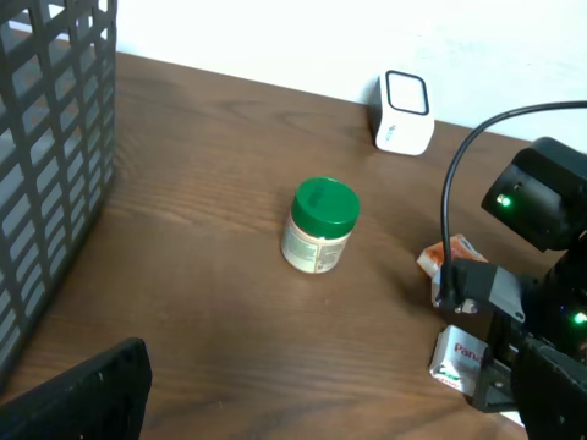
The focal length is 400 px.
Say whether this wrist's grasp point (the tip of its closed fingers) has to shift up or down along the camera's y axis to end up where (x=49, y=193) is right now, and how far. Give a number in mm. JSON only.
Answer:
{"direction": "up", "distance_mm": 51}

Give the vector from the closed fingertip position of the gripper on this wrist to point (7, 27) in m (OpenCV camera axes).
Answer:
(-0.140, -0.124, 0.101)

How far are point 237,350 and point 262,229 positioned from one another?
0.145 m

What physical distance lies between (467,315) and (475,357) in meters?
0.068

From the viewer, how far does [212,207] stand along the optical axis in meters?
0.461

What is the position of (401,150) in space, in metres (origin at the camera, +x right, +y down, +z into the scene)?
(0.170, -0.108, 0.611)

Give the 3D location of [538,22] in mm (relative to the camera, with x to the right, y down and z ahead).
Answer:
(388, -314, 592)

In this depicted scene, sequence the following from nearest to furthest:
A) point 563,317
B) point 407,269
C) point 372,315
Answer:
point 563,317
point 372,315
point 407,269

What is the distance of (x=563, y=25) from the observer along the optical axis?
1.946 ft

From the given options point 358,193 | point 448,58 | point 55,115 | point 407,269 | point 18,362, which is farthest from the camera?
point 448,58

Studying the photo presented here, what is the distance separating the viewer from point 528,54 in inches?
24.71

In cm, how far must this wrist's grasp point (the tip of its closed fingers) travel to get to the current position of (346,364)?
29.2

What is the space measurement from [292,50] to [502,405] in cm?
56.4

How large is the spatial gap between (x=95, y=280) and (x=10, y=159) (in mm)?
181

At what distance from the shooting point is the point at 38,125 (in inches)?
9.16

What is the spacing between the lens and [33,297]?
296mm

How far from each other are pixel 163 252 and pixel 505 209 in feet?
1.033

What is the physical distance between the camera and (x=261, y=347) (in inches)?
14.22

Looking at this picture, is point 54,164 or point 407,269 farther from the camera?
point 407,269

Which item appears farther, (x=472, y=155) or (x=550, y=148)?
(x=472, y=155)

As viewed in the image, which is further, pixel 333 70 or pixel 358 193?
pixel 333 70

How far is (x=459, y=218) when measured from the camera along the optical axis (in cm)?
54.2

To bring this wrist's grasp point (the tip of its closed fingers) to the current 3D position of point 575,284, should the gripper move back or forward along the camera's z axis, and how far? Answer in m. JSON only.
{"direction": "forward", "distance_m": 0.169}

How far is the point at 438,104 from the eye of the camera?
69.7cm

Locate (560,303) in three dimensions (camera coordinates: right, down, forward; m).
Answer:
(0.197, 0.062, 0.275)

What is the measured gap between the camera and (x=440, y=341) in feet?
1.290

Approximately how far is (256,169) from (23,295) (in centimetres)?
29.9
